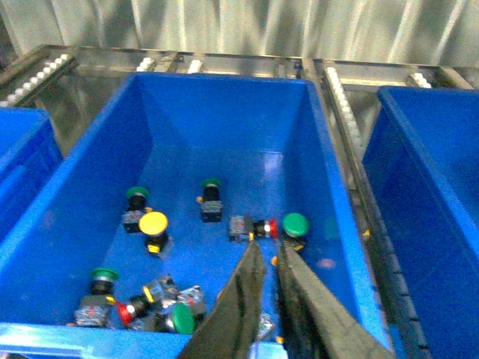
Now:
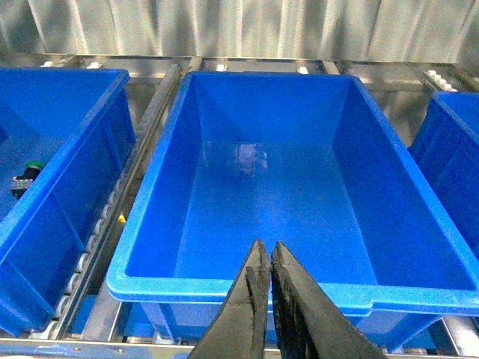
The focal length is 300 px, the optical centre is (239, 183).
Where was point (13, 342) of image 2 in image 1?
out of view
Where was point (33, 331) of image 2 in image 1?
out of view
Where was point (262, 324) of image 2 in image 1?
on the gripper
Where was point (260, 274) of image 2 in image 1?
on the gripper
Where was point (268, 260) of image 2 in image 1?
on the gripper
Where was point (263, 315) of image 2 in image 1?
on the gripper
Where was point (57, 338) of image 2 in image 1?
out of view
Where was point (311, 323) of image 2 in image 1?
on the gripper
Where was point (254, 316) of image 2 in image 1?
on the gripper
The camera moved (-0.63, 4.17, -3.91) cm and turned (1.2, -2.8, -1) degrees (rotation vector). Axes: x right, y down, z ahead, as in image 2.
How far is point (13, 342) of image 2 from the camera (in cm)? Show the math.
Match in image 1: out of view, so can't triangulate
Depth ≈ 36.0 cm
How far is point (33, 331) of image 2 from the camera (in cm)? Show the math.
Match in image 1: out of view, so can't triangulate
Depth ≈ 37.1 cm
